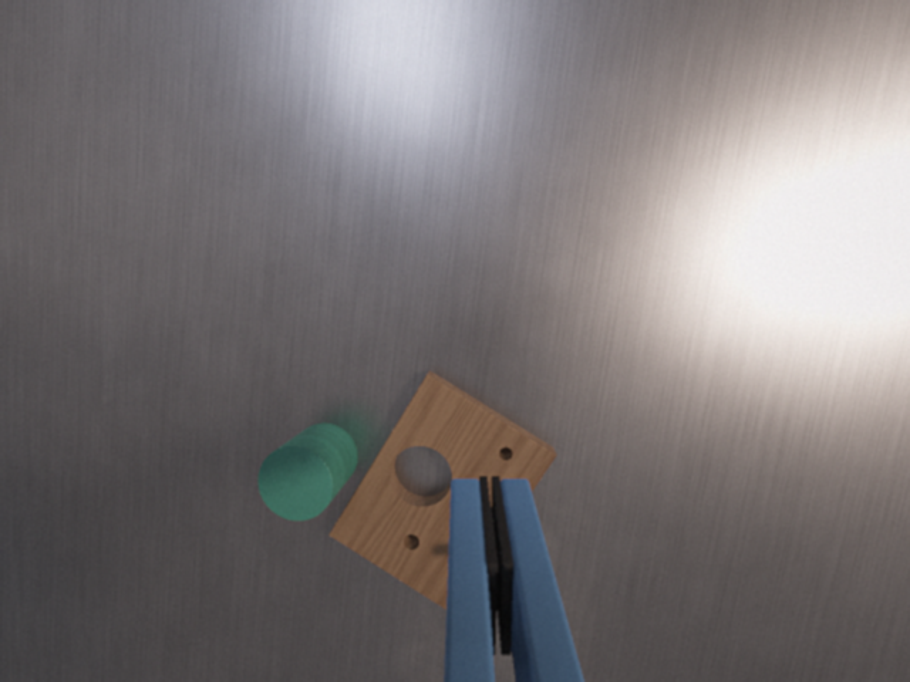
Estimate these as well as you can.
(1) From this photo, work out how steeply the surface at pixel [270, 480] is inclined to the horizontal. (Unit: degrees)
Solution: 0 degrees
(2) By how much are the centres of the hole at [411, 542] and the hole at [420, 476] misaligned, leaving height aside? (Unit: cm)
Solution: 3.1 cm
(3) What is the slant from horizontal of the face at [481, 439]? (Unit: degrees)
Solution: 0 degrees
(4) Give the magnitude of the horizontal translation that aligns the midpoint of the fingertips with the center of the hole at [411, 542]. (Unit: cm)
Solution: 7.5 cm
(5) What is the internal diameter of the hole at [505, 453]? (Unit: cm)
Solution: 0.6 cm
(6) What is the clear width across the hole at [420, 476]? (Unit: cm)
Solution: 2.8 cm
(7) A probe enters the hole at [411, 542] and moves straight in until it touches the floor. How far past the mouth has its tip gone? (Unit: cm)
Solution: 0.8 cm
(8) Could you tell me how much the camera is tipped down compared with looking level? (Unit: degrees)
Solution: 82 degrees
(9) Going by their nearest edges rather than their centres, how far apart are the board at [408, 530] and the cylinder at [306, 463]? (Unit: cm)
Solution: 0.5 cm
